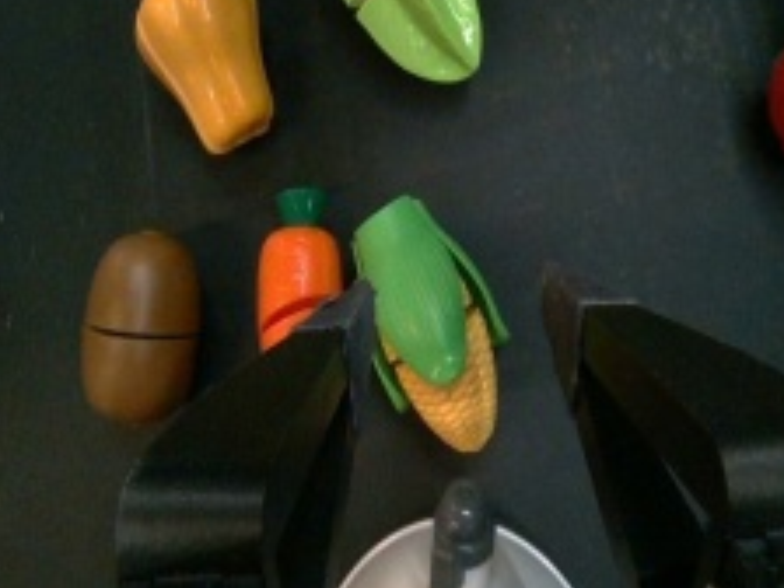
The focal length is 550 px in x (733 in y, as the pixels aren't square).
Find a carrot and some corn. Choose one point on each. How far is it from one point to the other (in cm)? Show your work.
Carrot: pixel (299, 271), depth ≈ 20.5 cm
Corn: pixel (432, 327), depth ≈ 19.9 cm
Gap across the image ≈ 5.2 cm
Depth gap = 20.5 - 19.9 = 0.6 cm
Total distance = sqrt(gap across the image^2 + depth gap^2) = sqrt(5.2^2 + 0.6^2) = 5.2 cm
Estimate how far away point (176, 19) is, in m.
0.205
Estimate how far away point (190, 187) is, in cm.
24.8
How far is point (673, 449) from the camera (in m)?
0.087
